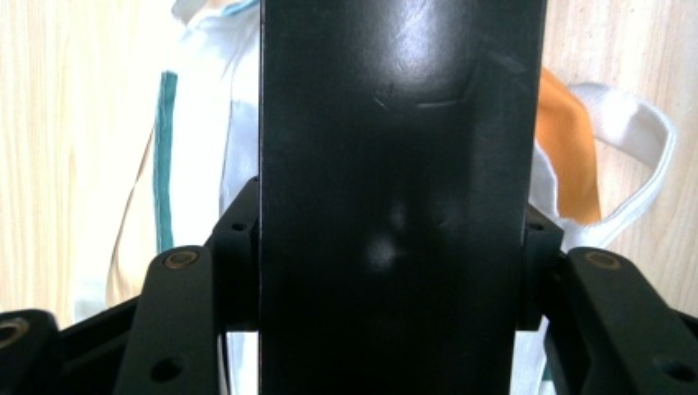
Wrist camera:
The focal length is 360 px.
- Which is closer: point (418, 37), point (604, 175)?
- point (418, 37)
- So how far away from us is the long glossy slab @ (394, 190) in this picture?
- around 2.8 inches
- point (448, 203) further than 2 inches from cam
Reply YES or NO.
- YES
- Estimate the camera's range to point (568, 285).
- around 2.7 inches
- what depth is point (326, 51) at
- around 2.7 inches
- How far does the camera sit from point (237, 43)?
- around 7.1 inches
